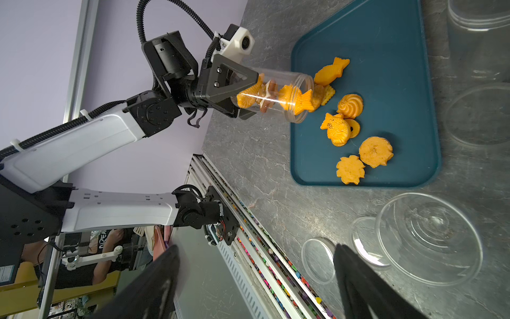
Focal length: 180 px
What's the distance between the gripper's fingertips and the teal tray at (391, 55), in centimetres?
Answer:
33.2 cm
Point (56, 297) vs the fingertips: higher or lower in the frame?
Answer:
lower
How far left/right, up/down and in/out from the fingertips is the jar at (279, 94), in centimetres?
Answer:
2.9 cm right, then 4.8 cm up, then 19.0 cm forward
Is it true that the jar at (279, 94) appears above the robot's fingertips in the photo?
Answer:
yes
